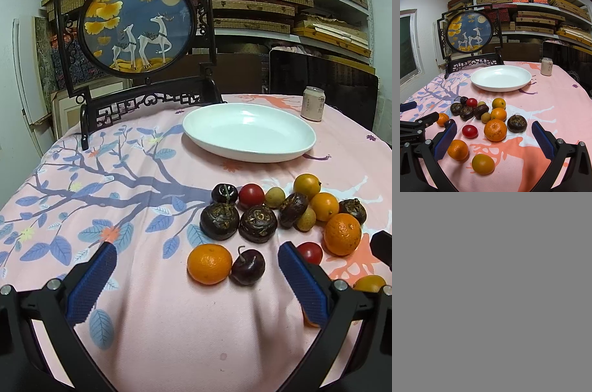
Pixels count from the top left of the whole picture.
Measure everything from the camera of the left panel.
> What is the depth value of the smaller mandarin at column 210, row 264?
Somewhere near 15.2cm.
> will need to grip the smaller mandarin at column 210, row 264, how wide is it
Something like 3.8cm.
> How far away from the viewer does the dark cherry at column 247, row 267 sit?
Maybe 15.1cm.
